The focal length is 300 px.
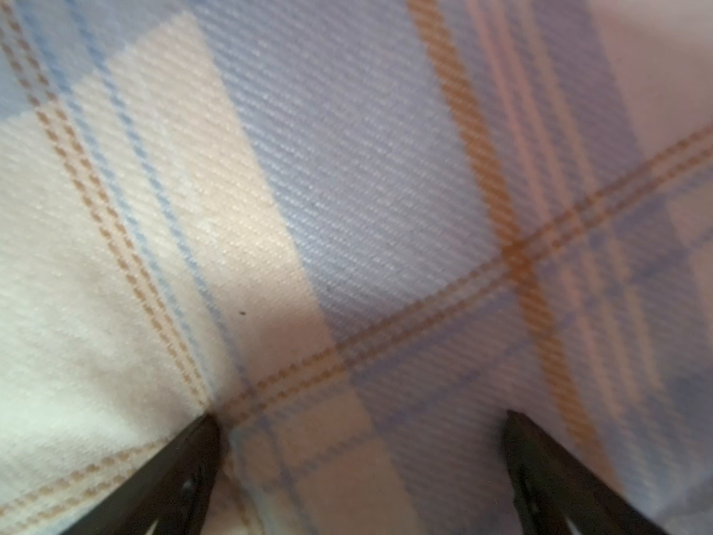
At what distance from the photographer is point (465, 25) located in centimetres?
9.3

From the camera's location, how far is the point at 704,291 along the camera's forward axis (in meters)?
0.11

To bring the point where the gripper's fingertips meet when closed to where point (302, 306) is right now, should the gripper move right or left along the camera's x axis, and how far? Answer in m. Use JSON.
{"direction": "left", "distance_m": 0.018}

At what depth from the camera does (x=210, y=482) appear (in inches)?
3.58

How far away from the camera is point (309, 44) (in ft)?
0.29

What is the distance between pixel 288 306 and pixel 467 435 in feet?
0.25

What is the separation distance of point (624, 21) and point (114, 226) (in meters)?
0.17

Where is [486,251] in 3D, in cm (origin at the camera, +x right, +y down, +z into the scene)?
(4.5, -0.5, 10.2)

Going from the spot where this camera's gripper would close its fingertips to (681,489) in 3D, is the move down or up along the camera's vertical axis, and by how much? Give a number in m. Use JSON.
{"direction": "down", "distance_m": 0.030}

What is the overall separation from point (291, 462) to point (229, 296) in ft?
0.19

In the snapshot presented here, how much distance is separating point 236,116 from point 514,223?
0.309 ft

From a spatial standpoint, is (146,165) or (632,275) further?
(632,275)

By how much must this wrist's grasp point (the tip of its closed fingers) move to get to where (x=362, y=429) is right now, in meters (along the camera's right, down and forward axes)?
(0.001, 0.003, 0.009)

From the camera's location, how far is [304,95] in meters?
0.09

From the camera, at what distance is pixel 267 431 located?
102 millimetres

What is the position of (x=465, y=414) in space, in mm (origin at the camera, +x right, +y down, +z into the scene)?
(39, 49, 108)

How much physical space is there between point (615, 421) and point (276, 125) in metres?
0.15

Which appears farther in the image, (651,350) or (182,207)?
(651,350)

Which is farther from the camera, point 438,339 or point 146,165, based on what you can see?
point 438,339

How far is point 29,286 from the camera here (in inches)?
3.21

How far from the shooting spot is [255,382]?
100 mm

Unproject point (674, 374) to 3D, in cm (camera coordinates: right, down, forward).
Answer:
(11.8, 3.7, 11.2)

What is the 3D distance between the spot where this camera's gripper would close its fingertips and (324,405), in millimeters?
15

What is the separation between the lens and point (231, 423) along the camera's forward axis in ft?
0.33

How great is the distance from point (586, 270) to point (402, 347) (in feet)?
0.23
